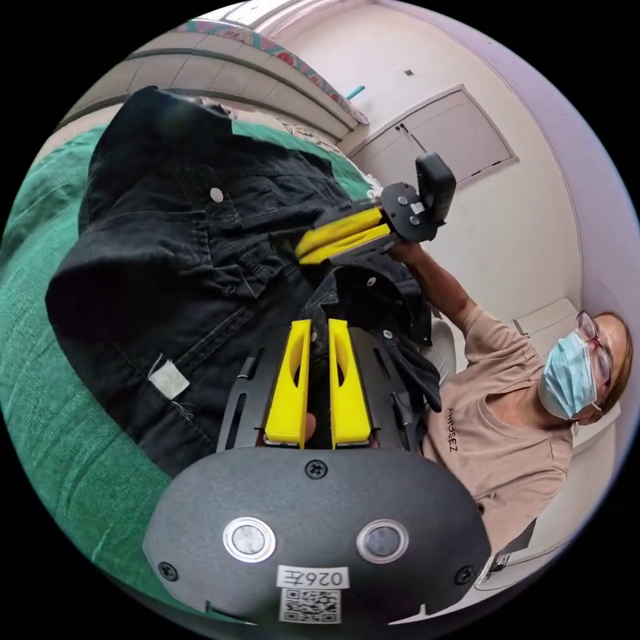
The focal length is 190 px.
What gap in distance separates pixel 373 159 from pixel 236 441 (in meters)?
3.130

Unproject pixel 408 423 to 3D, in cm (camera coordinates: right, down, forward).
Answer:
(3.5, 3.9, 6.6)

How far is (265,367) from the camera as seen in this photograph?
0.289 ft

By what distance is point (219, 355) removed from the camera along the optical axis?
16.3cm

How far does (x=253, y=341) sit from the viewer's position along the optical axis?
0.643ft

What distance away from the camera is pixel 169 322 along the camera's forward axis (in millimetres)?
136

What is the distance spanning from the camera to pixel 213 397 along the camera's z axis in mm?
146

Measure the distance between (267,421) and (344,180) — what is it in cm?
93.4

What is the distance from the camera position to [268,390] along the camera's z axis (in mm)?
78

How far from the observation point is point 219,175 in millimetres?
217

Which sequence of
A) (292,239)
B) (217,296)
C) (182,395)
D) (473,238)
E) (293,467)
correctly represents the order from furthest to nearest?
(473,238)
(292,239)
(217,296)
(182,395)
(293,467)

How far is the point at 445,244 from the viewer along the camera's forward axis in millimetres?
2292

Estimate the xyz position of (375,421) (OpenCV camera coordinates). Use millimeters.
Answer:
(21, 37, 67)

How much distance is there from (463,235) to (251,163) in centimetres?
301.7

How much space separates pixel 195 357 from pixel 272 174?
0.389m

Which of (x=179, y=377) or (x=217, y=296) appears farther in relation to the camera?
(x=217, y=296)

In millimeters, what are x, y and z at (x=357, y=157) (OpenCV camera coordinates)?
(503, -2396, 2016)

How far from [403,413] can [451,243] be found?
3.135 m

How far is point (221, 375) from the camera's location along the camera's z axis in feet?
0.523

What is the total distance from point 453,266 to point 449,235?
0.489 metres

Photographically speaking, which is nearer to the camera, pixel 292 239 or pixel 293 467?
pixel 293 467

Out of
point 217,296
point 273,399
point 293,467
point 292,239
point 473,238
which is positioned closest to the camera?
point 293,467
